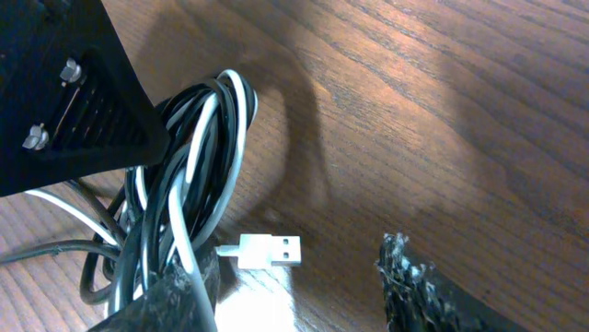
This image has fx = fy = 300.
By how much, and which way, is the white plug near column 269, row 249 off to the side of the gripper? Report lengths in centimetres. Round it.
1 centimetre left
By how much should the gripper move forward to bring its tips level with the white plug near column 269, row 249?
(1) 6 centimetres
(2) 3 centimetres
2
